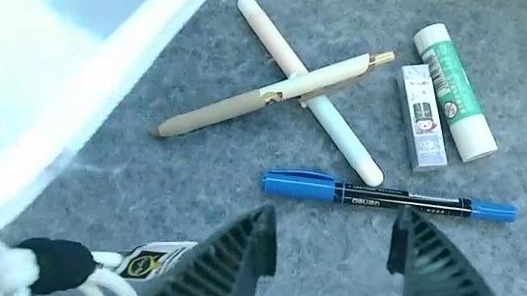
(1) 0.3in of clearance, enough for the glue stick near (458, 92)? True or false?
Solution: False
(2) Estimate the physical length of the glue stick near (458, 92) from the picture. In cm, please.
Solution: Approximately 8.3cm.
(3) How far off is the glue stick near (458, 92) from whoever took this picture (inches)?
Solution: The glue stick near (458, 92) sits about 9.7in away.
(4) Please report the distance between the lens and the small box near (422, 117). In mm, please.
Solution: Maybe 244mm.
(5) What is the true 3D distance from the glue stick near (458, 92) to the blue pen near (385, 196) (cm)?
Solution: Roughly 7.2cm in a straight line.
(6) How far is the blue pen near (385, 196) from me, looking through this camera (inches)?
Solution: Close to 9.3in.
